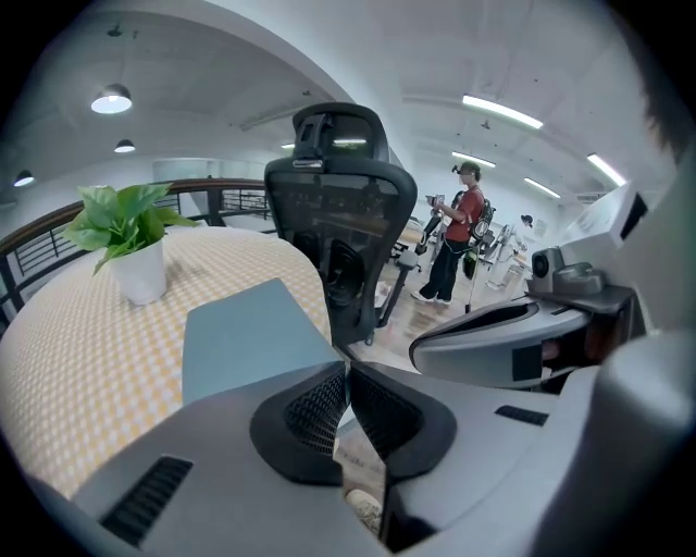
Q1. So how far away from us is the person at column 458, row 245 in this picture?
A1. 145.6 centimeters

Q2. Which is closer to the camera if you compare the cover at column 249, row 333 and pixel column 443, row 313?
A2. the cover at column 249, row 333

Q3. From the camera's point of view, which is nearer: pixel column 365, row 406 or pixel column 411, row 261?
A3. pixel column 365, row 406

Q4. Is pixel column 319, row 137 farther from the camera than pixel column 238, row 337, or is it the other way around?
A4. pixel column 319, row 137

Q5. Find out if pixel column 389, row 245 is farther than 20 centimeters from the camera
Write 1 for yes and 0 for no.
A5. 1

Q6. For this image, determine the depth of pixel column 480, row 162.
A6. 325.1 centimeters

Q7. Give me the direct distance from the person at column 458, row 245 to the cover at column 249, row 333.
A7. 183.4 centimeters

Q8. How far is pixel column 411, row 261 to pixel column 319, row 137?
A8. 58.5 centimeters

